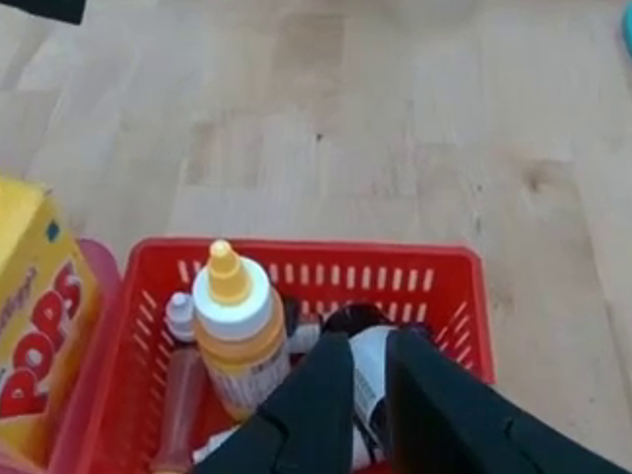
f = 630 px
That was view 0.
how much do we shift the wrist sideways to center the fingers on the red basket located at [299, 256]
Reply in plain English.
It comes to 1.3 centimeters to the left.
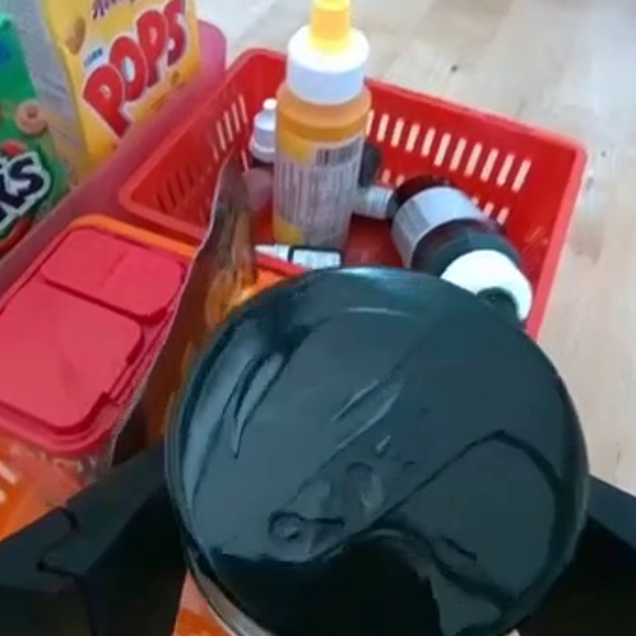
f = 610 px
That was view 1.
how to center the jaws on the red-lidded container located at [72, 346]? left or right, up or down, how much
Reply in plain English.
Just 6.0 centimeters to the left and 0.3 centimeters up.
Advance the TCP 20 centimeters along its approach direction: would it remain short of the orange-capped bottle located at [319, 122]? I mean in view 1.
no
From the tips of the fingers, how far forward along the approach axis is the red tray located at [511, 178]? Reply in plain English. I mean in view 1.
17.1 centimeters in the pointing direction.
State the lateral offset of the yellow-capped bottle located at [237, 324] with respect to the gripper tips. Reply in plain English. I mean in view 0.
3.4 centimeters to the left, roughly.
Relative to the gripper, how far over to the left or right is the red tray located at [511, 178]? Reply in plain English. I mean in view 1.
Best guess: 9.2 centimeters to the right.
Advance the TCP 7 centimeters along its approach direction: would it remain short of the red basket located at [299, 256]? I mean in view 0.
yes
